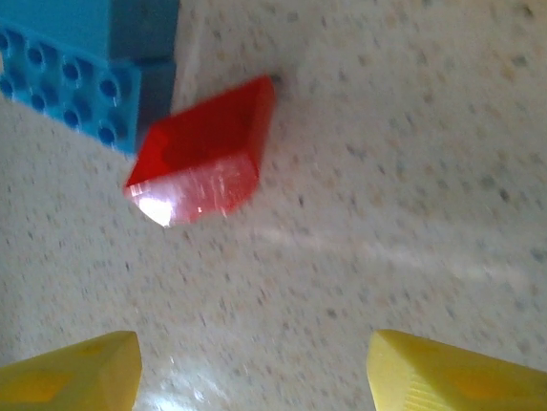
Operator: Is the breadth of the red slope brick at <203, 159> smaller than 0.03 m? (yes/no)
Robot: no
